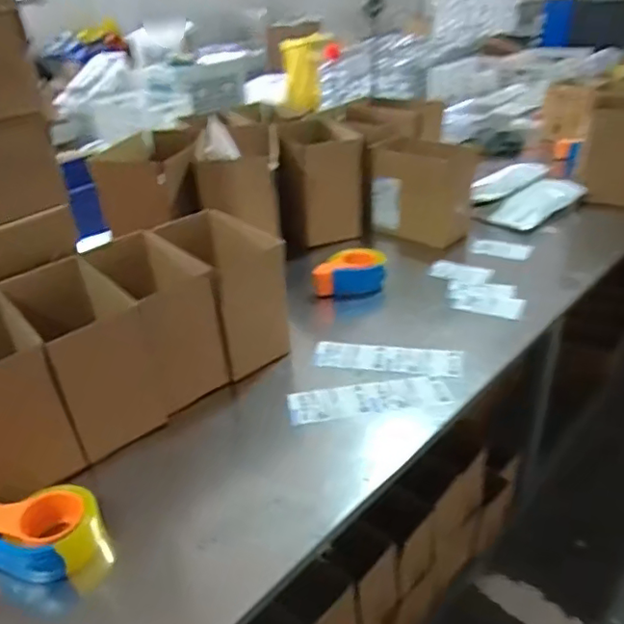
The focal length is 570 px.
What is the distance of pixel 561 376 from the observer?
170.6 centimetres

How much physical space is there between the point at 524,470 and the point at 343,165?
35.20 inches

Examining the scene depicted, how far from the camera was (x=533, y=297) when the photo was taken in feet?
3.93

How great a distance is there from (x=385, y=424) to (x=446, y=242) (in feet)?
2.06

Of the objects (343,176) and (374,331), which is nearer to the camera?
(343,176)

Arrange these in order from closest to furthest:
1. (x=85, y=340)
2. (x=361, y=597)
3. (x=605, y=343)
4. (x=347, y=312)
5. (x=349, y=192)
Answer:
(x=85, y=340)
(x=361, y=597)
(x=347, y=312)
(x=349, y=192)
(x=605, y=343)

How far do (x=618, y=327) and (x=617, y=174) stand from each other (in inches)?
28.94

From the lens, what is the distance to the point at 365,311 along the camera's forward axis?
1226 millimetres

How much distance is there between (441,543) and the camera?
1171 millimetres

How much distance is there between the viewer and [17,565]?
2.235 ft

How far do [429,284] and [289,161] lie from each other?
44.5 cm

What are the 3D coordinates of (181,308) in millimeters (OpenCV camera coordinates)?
(-197, -5, 863)

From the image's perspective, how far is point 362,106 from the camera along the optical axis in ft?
5.11

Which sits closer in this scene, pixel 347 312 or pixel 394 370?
pixel 394 370

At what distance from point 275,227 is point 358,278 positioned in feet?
0.87

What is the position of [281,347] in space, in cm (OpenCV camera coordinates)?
(-5.4, 6.3, 101.9)

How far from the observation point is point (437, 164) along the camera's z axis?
131.8 cm

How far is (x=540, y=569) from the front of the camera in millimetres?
1429

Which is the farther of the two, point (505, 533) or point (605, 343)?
point (605, 343)

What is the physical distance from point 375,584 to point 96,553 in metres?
0.51

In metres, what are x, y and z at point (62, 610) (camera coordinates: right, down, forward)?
(-0.303, 0.362, 0.693)

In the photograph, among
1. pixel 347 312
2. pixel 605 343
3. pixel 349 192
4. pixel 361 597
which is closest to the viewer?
pixel 361 597

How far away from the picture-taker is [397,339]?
1465 millimetres
